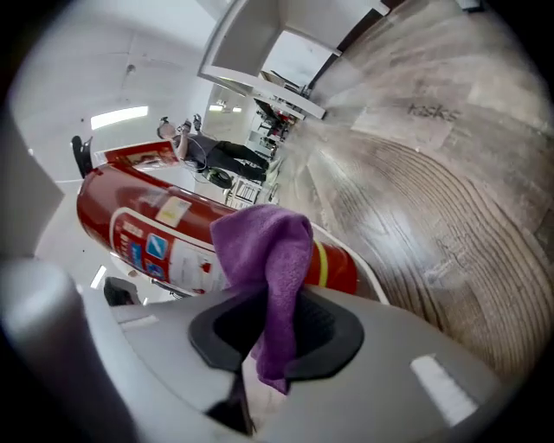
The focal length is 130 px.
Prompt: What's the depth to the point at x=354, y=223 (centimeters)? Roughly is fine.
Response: approximately 20 cm

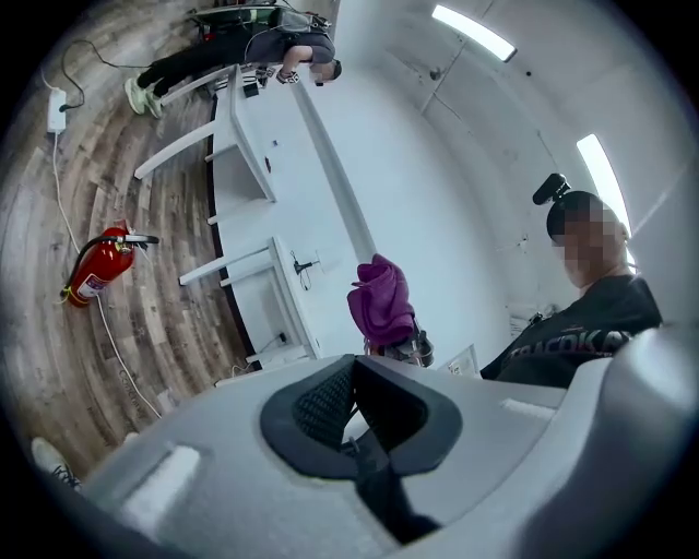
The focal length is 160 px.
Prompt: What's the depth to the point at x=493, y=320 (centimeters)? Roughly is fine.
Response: approximately 164 cm

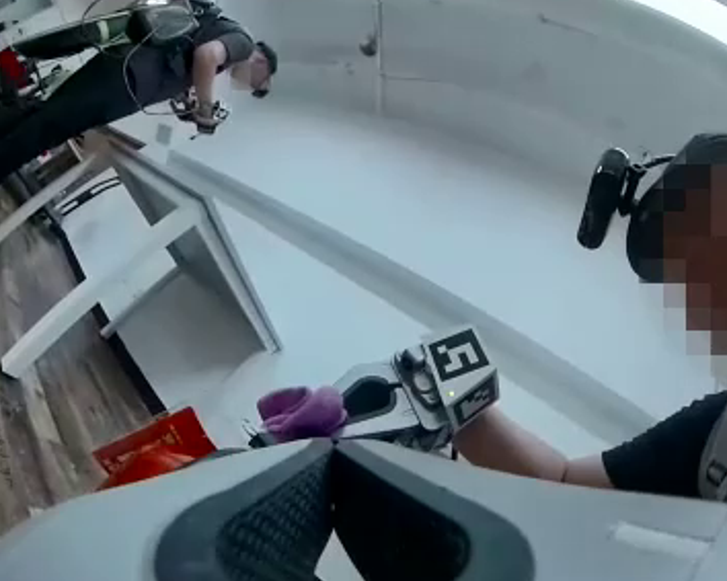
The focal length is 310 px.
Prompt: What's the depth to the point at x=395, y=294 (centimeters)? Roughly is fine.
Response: approximately 175 cm

